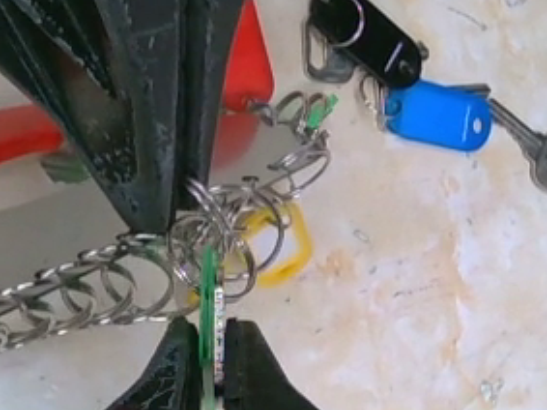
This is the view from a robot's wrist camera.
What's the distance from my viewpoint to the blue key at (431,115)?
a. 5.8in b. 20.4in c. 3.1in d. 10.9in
d. 10.9in

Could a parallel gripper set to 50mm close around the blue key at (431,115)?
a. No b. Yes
b. Yes

